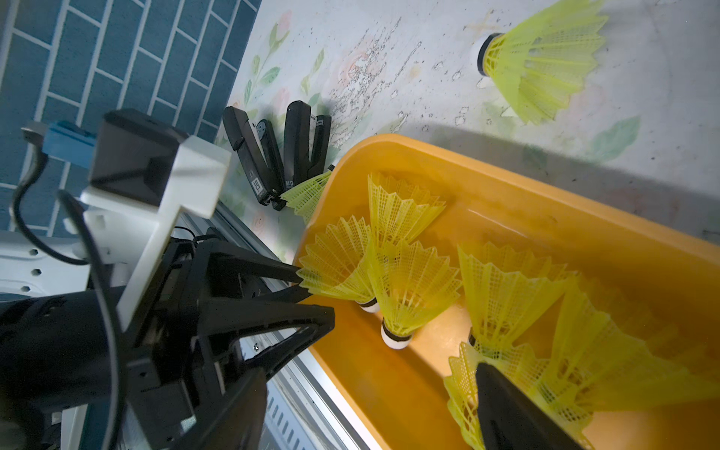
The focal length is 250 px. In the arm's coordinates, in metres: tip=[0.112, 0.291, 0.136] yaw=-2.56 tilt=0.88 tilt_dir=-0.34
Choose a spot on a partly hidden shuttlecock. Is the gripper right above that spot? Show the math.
Partly hidden shuttlecock: at (416, 285)
Going straight down, the gripper lands at: (459, 331)
Offset right in the picture ≈ -0.017 m
Offset up in the picture ≈ 0.033 m
Picture right, in the arm's axes = (cos(yaw), sin(yaw)) = (cos(-2.56), sin(-2.56)) = (-0.836, -0.549)
Picture up, in the arm's axes = (-sin(yaw), cos(yaw)) = (0.549, -0.836)
Move = offset right × picture right + offset up × picture up = -0.017 × (-0.836, -0.549) + 0.033 × (0.549, -0.836) = (0.032, -0.018) m
Target = tip + move = (0.112, 0.291) + (0.032, -0.018) = (0.144, 0.273) m
Length of the move = √(0.032² + (-0.018)²) = 0.037 m
Lined up (within 0.02 m)? 0.037 ≥ 0.02, so no
